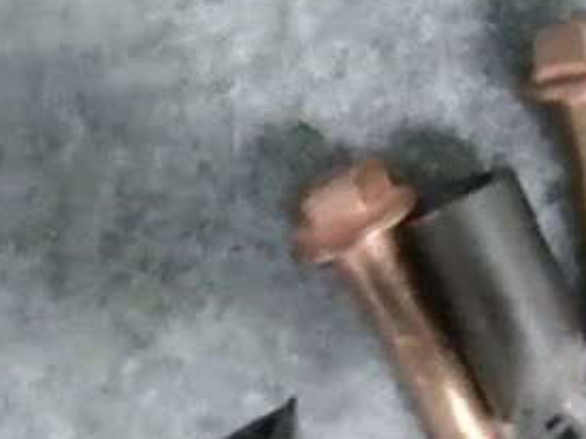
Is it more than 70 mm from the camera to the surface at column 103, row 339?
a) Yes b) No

a)

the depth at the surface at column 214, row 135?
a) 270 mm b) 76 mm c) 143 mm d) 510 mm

c)

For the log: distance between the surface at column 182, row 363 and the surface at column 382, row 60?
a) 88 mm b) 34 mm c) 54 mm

c)

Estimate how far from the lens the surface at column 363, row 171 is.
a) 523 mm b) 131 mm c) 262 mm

b)

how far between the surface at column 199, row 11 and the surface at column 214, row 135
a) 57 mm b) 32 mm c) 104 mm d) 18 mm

d)

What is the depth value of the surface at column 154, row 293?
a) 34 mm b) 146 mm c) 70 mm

b)

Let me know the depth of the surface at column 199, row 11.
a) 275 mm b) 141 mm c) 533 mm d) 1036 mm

b)

